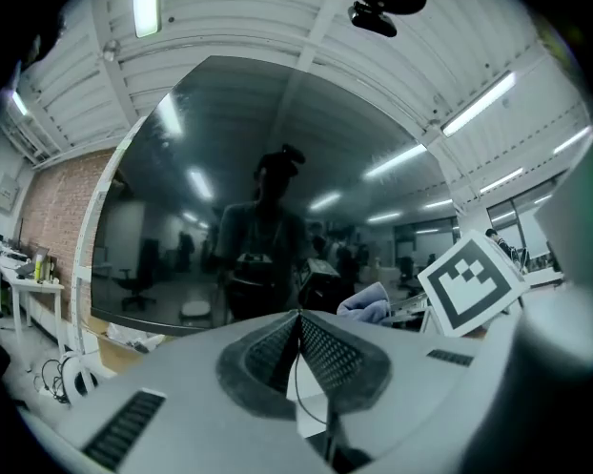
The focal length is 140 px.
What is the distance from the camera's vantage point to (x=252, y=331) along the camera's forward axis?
74 mm

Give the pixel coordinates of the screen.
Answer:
(256, 203)

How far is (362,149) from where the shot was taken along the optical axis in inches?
60.39

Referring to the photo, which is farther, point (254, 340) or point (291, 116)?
point (291, 116)

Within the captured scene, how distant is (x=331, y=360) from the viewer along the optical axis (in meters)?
0.07

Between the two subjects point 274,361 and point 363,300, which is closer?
point 274,361

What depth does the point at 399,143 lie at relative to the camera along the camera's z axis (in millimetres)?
1654

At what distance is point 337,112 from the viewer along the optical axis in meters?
1.16

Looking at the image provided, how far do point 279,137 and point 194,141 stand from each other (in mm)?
1018

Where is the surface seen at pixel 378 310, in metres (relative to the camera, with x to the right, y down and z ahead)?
(0.106, 0.094, 0.158)

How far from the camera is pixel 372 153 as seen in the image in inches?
61.64

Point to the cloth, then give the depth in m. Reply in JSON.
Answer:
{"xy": [364, 300], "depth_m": 0.185}

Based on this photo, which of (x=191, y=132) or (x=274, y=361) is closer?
(x=274, y=361)

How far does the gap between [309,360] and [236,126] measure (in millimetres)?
2034

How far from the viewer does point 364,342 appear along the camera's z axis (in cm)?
5.9

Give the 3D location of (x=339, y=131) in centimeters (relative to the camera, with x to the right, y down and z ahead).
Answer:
(47.7, -116.6, 134.8)

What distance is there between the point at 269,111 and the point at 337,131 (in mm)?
778

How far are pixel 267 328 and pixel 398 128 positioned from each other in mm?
2123

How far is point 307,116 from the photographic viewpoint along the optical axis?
48.70 inches
